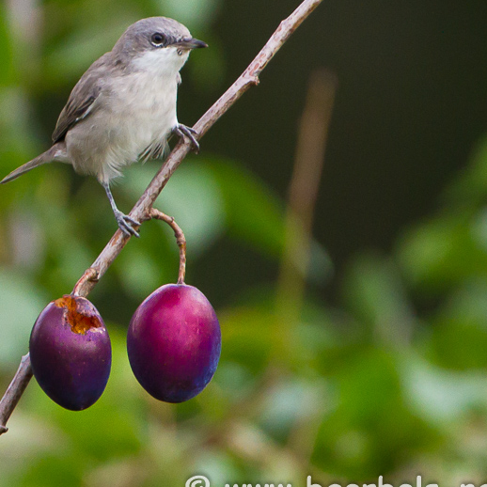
Query: how wide would u say the dark purple plum at (174, 343) is
Result: I'd put it at 33 millimeters.
Query: Between the plum with brown blemish at (70, 353) and the brown stem in background at (304, 198), who has larger size in reality?
Result: I'd go with the brown stem in background.
Query: Tell me if the brown stem in background at (304, 198) is wider than 30 millimeters. Write 1 for yes and 0 for no.
Result: 0
